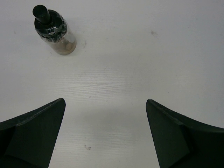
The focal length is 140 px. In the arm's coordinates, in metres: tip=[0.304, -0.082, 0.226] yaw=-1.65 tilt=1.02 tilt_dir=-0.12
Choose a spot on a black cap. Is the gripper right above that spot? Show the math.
Black cap: at (42, 14)
Spot straight below the gripper: (102, 103)
Offset right in the picture ~ -0.107 m
Offset up in the picture ~ 0.147 m
Picture right, in the arm's axes = (cos(yaw), sin(yaw)) = (cos(-1.65), sin(-1.65)) = (-0.079, -0.997)
Picture up, in the arm's axes = (-sin(yaw), cos(yaw)) = (0.997, -0.079)
Move = offset right * picture right + offset up * picture up = -0.107 * (-0.079, -0.997) + 0.147 * (0.997, -0.079) = (0.155, 0.095) m
Target = tip + move = (0.304, -0.082) + (0.155, 0.095) = (0.459, 0.013) m
Length of the move = sqrt(0.155**2 + 0.095**2) = 0.182 m
Lined up (within 0.02 m)? 0.182 >= 0.02, so no
